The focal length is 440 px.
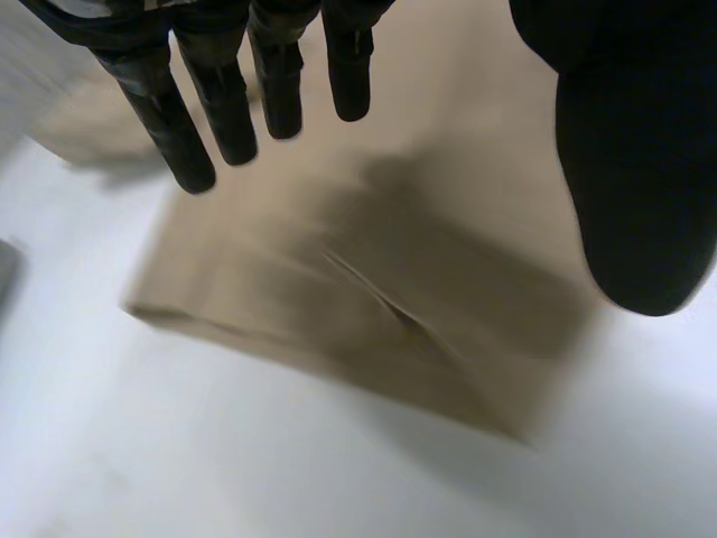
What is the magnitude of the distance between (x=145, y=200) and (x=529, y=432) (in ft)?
1.038

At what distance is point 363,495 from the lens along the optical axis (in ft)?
0.542

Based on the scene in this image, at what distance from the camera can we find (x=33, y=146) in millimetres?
587

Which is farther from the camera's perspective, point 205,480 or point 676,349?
point 205,480

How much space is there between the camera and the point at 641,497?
13.8 centimetres

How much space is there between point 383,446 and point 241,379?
79 mm

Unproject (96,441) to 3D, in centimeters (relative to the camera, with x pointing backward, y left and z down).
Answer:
(-23.5, 14.1, 9.1)

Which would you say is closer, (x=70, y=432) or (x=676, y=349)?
(x=676, y=349)

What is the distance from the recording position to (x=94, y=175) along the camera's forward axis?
1.367ft

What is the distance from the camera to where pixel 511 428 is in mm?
159

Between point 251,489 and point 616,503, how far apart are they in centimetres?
13.6

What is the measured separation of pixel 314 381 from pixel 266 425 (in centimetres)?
2.9

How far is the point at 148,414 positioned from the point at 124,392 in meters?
0.027

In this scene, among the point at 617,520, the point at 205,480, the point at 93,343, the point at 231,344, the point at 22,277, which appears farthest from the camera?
the point at 22,277

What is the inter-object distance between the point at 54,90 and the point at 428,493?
75.1 cm

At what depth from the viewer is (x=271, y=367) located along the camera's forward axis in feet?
0.681

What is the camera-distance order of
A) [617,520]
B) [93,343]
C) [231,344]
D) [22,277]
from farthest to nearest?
1. [22,277]
2. [93,343]
3. [231,344]
4. [617,520]

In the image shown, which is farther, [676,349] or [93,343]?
[93,343]

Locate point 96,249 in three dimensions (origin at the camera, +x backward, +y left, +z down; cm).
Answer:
(-34.3, 20.6, -1.8)

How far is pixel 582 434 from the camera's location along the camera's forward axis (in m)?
0.151

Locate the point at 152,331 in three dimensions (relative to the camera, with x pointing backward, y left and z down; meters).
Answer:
(-0.260, 0.123, 0.035)

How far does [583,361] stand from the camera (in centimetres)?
16.2

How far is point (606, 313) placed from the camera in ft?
0.541
